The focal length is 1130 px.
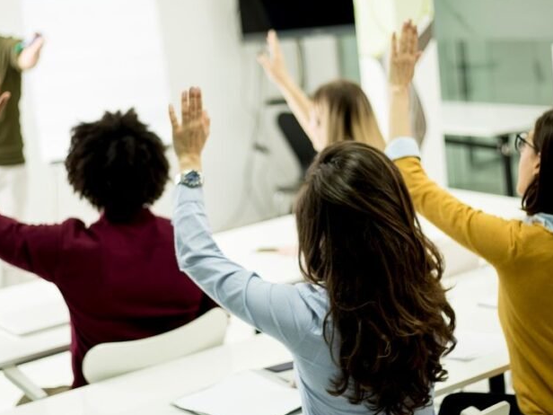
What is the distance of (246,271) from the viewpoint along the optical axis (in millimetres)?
2252

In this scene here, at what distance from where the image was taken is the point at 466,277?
12.0ft

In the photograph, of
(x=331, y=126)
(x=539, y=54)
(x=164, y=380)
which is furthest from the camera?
(x=539, y=54)

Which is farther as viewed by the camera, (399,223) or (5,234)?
(5,234)

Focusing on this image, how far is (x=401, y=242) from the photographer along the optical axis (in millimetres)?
2100

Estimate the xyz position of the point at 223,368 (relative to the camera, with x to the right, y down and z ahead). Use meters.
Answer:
(-0.14, 0.42, 2.94)

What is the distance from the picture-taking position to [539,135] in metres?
2.57

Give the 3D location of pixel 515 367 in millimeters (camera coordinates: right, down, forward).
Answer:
(566, 379, 2698)

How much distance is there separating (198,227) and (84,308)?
0.79m

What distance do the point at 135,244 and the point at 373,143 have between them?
1214mm

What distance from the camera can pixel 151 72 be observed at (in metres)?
7.05

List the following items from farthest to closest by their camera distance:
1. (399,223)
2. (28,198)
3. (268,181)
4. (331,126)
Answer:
(268,181) > (28,198) > (331,126) > (399,223)

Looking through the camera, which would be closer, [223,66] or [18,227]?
[18,227]

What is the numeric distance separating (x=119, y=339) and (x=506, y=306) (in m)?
1.04

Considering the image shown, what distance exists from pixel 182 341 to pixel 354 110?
1.24 meters

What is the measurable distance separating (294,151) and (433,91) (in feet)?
4.78

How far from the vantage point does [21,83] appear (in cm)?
614

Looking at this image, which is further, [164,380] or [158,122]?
[158,122]

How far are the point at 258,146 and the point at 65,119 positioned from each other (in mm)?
1448

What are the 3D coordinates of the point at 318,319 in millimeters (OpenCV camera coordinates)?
(79, 211, 2137)

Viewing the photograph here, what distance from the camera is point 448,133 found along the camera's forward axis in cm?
631

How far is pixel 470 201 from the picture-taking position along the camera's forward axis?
175 inches

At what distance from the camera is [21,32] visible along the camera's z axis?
21.5ft
